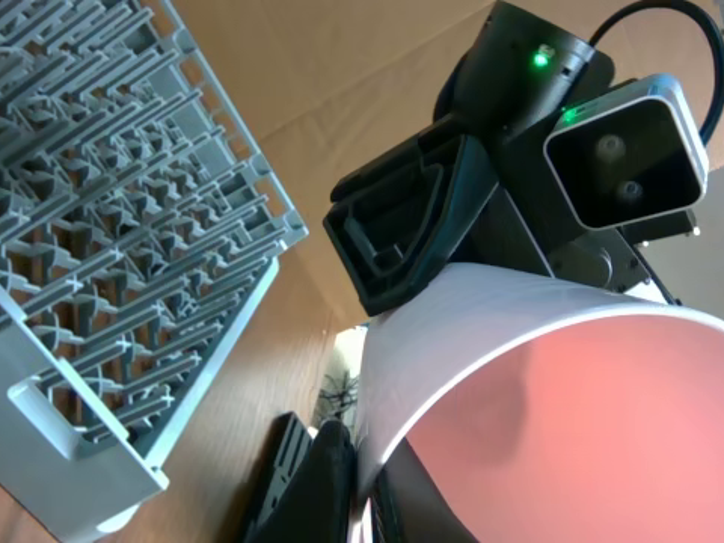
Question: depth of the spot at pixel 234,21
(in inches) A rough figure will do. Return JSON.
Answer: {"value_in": 31}

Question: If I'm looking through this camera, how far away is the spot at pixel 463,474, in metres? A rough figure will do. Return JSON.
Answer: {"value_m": 0.13}

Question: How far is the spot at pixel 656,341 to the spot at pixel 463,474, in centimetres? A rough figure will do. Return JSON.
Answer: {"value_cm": 6}

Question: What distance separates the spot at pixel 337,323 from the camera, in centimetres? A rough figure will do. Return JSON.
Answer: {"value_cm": 101}

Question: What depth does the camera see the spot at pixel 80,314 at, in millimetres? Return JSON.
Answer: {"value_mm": 424}

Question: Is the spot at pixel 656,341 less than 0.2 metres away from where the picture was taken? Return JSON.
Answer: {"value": true}

